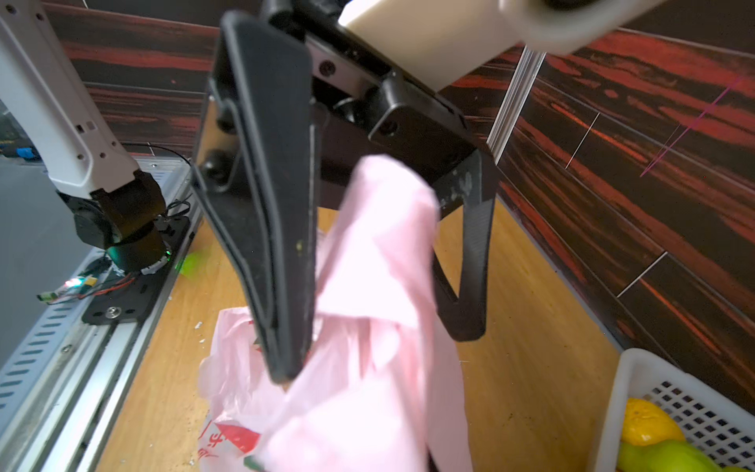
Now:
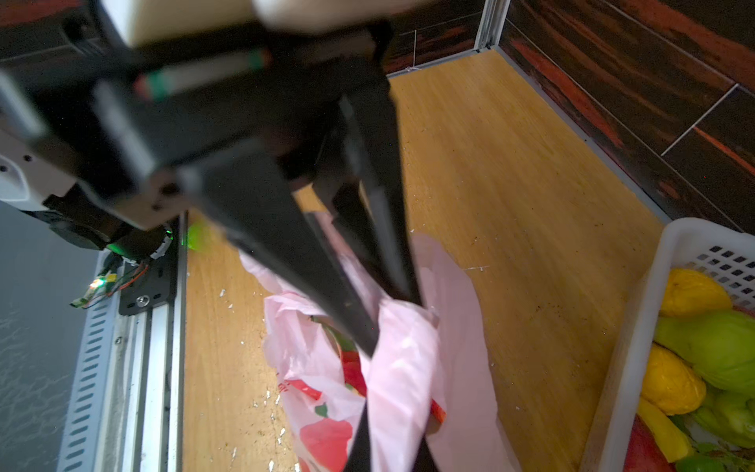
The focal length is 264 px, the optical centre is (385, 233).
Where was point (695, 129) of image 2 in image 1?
[641, 280]
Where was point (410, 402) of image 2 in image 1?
moved
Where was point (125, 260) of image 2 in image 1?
[113, 267]
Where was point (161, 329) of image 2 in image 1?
[118, 348]
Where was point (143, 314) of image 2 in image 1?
[105, 327]
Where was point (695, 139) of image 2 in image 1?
[642, 289]
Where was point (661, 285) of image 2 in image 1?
[621, 404]
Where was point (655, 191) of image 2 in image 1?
[615, 328]
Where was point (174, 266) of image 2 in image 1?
[159, 286]
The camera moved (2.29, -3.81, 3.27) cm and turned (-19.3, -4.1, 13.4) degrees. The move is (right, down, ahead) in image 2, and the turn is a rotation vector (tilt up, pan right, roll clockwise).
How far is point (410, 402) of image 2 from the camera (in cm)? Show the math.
Same point in image 1: it moved, so can't triangulate
Depth ≈ 7.1 cm
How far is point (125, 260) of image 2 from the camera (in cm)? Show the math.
Same point in image 1: (113, 267)
Lens distortion: small
Corrected for the turn = (113, 267) rotated by (19.3, 4.1, -13.4) degrees = (159, 234)
Shift in x = 159 − 125 = 34 px
Pixels from centre = 159 − 385 = -226 px
Depth = (focal length × move right − pixels from centre × move ahead) ÷ shift = (264 × 2.29 − (-226) × 3.27) ÷ 34 = (604.56 − (-739.02)) ÷ 34 = 1343.58 ÷ 34 = 39.5 cm
